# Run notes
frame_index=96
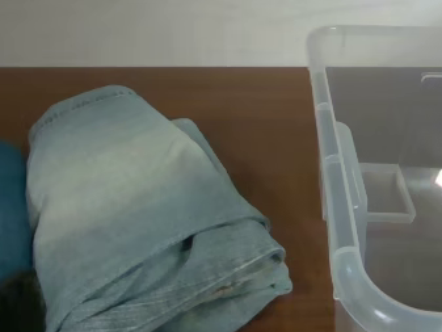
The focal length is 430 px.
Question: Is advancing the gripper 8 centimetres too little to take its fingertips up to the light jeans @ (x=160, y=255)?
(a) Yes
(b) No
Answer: a

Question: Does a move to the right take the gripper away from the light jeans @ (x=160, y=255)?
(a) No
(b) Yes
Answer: b

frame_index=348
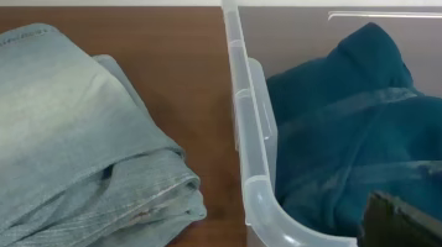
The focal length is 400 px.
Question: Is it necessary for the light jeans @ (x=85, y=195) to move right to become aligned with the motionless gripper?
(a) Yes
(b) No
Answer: a

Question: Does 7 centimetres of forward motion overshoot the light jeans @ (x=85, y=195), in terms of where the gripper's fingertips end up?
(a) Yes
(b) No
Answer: b

